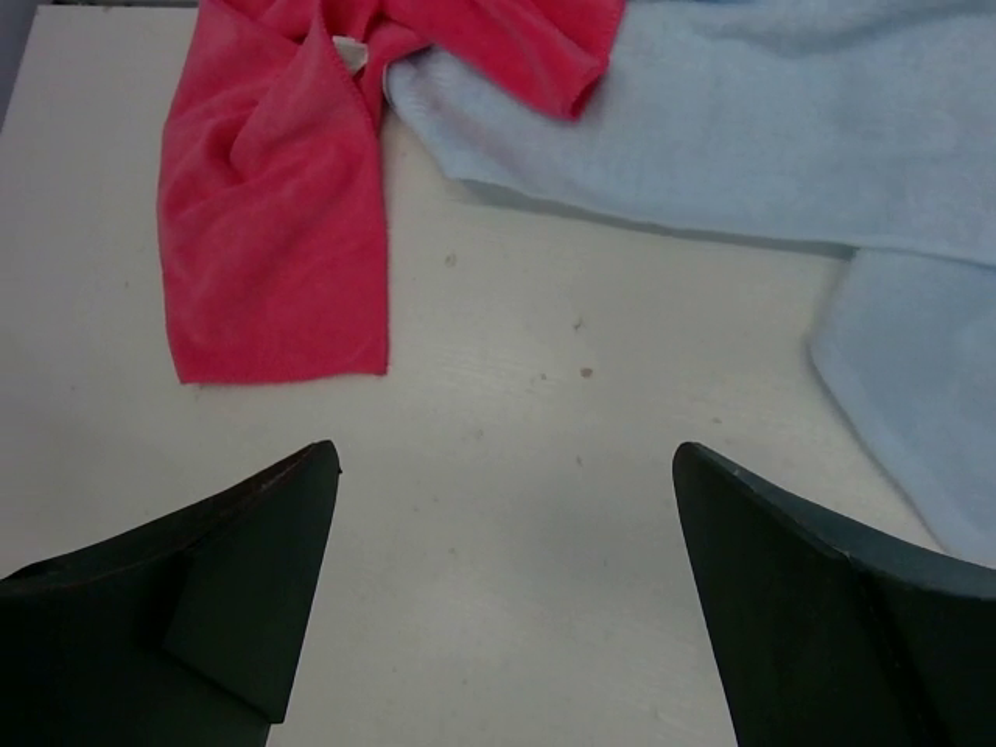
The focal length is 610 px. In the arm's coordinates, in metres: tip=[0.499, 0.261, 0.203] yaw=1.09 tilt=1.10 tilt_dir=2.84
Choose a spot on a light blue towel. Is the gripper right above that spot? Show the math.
Light blue towel: at (814, 120)
Where the gripper would land: (624, 481)
Gap right in the picture ~ 0.103 m
Gap up in the picture ~ 0.171 m
Picture right, in the arm's axes = (cos(yaw), sin(yaw)) = (cos(1.09), sin(1.09)) = (0.462, 0.887)
Picture up, in the arm's axes = (-sin(yaw), cos(yaw)) = (-0.887, 0.462)
Move = gap right * picture right + gap up * picture up = 0.103 * (0.462, 0.887) + 0.171 * (-0.887, 0.462) = (-0.104, 0.170) m
Goal = tip + move = (0.499, 0.261) + (-0.104, 0.170) = (0.395, 0.431) m
Distance to move = sqrt((-0.104)**2 + 0.170**2) = 0.199 m
Lined up (within 0.02 m)? 0.199 >= 0.02, so no
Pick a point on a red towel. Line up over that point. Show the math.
Red towel: at (271, 198)
Where the gripper would land: (624, 481)
Gap right in the picture ~ -0.212 m
Gap up in the picture ~ 0.180 m
Picture right, in the arm's axes = (cos(yaw), sin(yaw)) = (cos(1.09), sin(1.09)) = (0.462, 0.887)
Picture up, in the arm's axes = (-sin(yaw), cos(yaw)) = (-0.887, 0.462)
Move = gap right * picture right + gap up * picture up = -0.212 * (0.462, 0.887) + 0.180 * (-0.887, 0.462) = (-0.258, -0.105) m
Goal = tip + move = (0.499, 0.261) + (-0.258, -0.105) = (0.241, 0.156) m
Distance to move = sqrt((-0.258)**2 + (-0.105)**2) = 0.279 m
Lined up before moving (within 0.02 m)? 0.279 >= 0.02, so no
